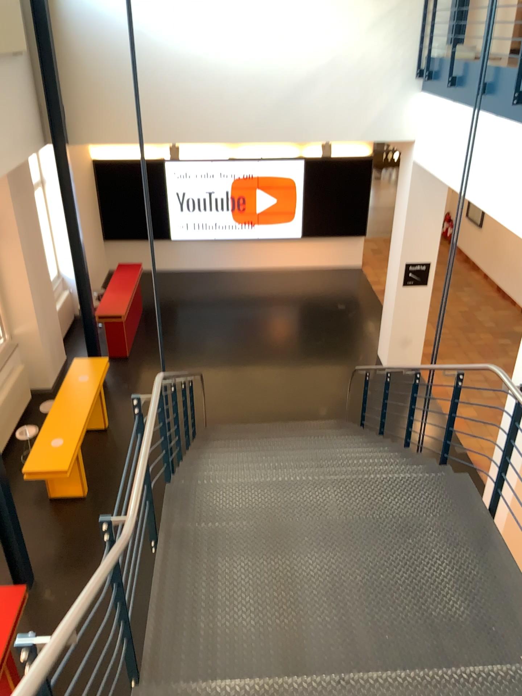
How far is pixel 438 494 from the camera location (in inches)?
155

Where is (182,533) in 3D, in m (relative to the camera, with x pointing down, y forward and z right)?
(1.21, 3.63, -0.49)

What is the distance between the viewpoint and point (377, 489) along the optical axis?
4016mm

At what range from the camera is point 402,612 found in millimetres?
3145

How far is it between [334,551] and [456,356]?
6.17 feet

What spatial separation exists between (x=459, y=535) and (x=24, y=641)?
2.80 m

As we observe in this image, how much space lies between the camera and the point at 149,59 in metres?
4.22

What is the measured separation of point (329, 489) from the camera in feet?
13.3

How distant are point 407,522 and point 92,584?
2.49 metres

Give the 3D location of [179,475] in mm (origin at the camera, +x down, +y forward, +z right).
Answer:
(1045, 4480, -621)

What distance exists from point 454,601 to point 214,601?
1323 millimetres

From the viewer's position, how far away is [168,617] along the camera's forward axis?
311 centimetres

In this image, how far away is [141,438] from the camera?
9.55 ft

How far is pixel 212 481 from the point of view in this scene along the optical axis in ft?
13.9

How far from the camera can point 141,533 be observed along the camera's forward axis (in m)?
3.26

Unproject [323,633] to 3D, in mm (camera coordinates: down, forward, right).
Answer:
(1533, 3035, 333)
